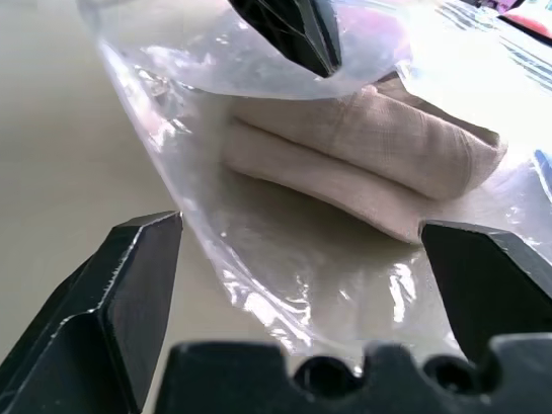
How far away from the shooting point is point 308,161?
0.219 m

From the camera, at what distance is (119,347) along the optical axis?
0.201 ft

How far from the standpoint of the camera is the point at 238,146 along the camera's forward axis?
22.6 centimetres

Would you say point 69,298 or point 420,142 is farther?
point 420,142

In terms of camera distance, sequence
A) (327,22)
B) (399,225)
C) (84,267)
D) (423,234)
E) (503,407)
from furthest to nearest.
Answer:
(399,225) → (327,22) → (423,234) → (84,267) → (503,407)

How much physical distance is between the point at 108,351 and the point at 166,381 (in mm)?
17

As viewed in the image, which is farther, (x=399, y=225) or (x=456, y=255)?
(x=399, y=225)

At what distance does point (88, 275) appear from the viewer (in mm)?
65

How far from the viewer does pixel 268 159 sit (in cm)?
22.2

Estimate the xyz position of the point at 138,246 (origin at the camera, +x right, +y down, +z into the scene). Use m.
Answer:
(-0.025, 0.007, 0.073)

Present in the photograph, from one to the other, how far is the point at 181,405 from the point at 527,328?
56 mm

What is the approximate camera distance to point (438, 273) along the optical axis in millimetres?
96

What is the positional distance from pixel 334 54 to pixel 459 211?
0.122 meters

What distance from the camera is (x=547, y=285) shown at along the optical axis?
2.50 inches

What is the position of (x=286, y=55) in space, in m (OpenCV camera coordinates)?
(0.005, -0.069, 0.181)

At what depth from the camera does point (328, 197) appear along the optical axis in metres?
0.210

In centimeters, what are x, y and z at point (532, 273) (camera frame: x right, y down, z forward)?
(4.3, 1.1, 6.6)

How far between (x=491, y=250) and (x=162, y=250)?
6.7 centimetres

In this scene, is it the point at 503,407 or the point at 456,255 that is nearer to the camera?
the point at 503,407

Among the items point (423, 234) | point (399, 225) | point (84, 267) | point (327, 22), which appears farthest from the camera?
point (399, 225)

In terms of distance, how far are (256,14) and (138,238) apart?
131 mm

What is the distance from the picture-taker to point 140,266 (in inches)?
2.86

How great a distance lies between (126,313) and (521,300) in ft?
0.217
